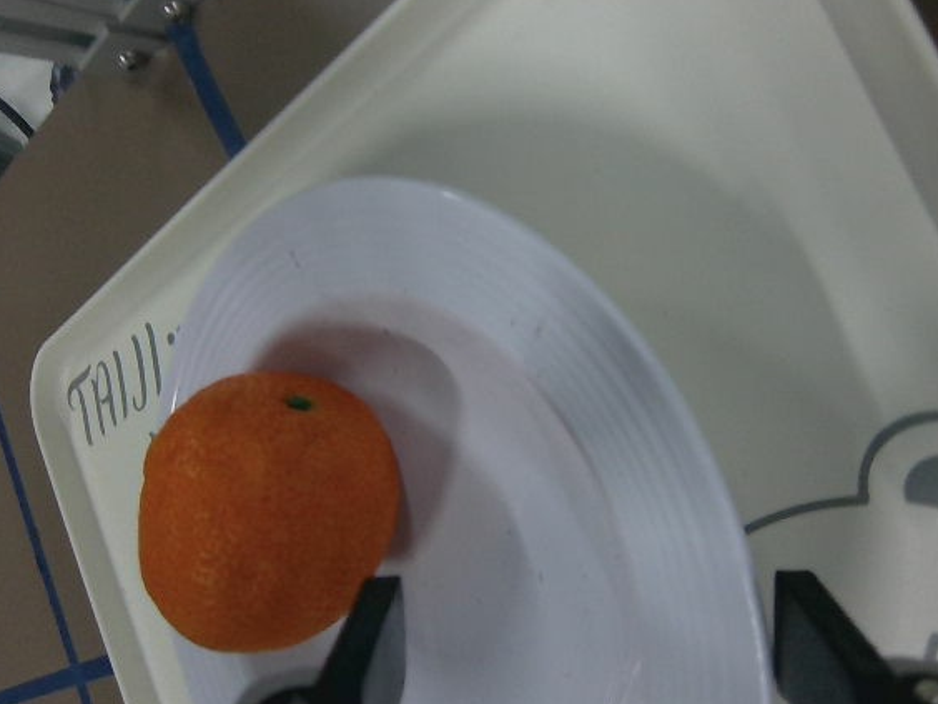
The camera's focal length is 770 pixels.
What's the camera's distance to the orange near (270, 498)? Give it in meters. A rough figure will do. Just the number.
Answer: 0.19
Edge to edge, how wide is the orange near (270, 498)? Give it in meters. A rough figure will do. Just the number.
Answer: 0.07
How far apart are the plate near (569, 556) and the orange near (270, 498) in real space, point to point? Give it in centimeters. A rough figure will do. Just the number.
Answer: 8
